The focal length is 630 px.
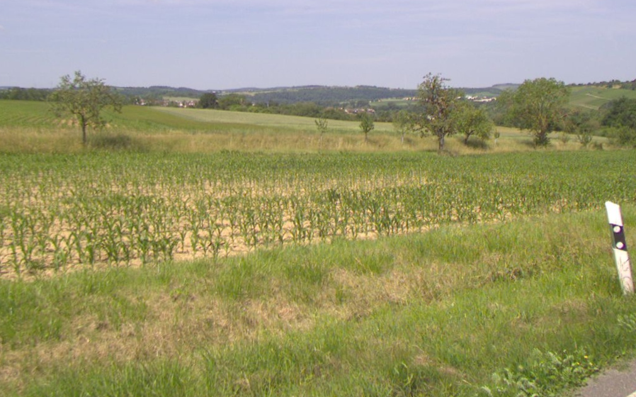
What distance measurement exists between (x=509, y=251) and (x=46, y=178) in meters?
14.5

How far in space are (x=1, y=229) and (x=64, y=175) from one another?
9.56 metres

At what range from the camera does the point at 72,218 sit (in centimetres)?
1108

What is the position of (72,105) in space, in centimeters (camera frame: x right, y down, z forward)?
(-1506, -549, 3741)

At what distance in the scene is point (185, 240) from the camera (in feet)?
34.9

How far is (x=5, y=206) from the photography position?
12536mm

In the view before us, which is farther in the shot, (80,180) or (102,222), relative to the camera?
(80,180)

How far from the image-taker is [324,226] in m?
11.0

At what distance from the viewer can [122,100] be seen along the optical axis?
39.1m

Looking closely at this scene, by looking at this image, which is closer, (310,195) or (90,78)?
(310,195)

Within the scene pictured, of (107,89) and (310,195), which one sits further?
(107,89)

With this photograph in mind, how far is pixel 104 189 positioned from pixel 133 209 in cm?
407

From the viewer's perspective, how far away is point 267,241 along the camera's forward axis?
897cm

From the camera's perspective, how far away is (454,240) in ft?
32.9

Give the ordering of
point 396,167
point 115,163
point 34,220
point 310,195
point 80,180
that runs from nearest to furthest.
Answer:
point 34,220
point 310,195
point 80,180
point 115,163
point 396,167

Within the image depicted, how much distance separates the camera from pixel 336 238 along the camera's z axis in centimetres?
1002

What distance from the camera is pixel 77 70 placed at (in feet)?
122

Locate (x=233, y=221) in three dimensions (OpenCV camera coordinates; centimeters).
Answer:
(-168, 43, 1247)

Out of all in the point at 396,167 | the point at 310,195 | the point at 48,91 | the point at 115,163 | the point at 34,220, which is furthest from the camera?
the point at 48,91

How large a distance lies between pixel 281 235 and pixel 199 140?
121 feet

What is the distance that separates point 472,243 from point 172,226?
5317 mm

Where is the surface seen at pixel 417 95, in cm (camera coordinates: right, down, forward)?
(821, -819, 5167)

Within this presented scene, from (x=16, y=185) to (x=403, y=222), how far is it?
10380mm
